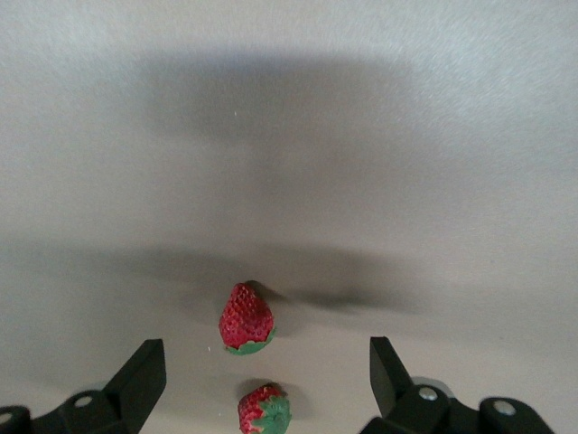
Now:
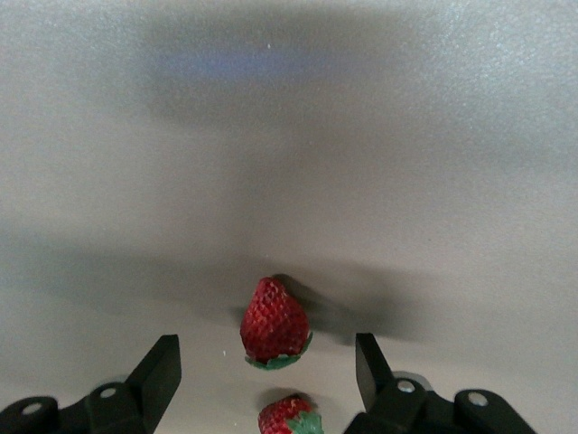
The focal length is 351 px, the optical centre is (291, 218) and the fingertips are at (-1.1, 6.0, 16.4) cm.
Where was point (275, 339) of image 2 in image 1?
[244, 330]
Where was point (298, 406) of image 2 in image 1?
[269, 391]
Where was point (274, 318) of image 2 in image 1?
[244, 313]
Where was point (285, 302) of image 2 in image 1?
[253, 301]
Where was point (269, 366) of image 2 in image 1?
[240, 351]
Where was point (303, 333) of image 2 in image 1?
[268, 324]
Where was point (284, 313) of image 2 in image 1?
[252, 309]
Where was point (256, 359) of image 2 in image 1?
[230, 345]
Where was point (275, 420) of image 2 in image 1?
[250, 403]
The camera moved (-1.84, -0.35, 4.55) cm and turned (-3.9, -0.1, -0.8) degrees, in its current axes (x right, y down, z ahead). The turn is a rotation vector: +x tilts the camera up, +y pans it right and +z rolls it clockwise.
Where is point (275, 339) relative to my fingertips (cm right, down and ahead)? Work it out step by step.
Match in image 1: (244, 330)
Lens distortion: small
Without the rotation = (244, 330) rotated by (3.9, 0.1, 0.8) degrees = (244, 304)
Parallax in y = 304 − 339 = -35 px
Pixels from centre = 304 − 218 = 86 px
Depth = (focal length × move down − pixels from centre × move ahead) / parallax = (351 × (-0.35) − 86 × 4.55) / (-35) = (-122.85 − 391.3) / (-35) = -514.15 / (-35) = 14.7 cm
Right of the camera = (x − centre x) × depth / focal length = (275 − 291) × 14.7 / 351 = -0.7 cm
Down from the camera = (y − centre y) × depth / focal length = (339 − 218) × 14.7 / 351 = 5.1 cm
Offset = (right, down, depth) − fingertips = (-0.7, 5.1, 14.7) − (-1.1, 6.0, 16.4) = (0.4, -0.9, -1.7) cm
If I closed now, would that point be between the fingertips? maybe
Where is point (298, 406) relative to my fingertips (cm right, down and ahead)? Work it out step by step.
Match in image 1: (269, 391)
Lens distortion: small
Without the rotation = (269, 391) rotated by (3.9, 0.1, 0.8) degrees = (268, 362)
Parallax in y = 362 − 406 = -44 px
Pixels from centre = 362 − 218 = 144 px
Depth = (focal length × move down − pixels from centre × move ahead) / parallax = (351 × (-0.35) − 144 × 4.55) / (-44) = (-122.85 − 655.2) / (-44) = -778.05 / (-44) = 17.7 cm
Right of the camera = (x − centre x) × depth / focal length = (298 − 291) × 17.7 / 351 = 0.4 cm
Down from the camera = (y − centre y) × depth / focal length = (406 − 218) × 17.7 / 351 = 9.5 cm
Offset = (right, down, depth) − fingertips = (0.4, 9.5, 17.7) − (-1.1, 6.0, 16.4) = (1.5, 3.5, 1.3) cm
If I closed now, would that point be between the fingertips? no
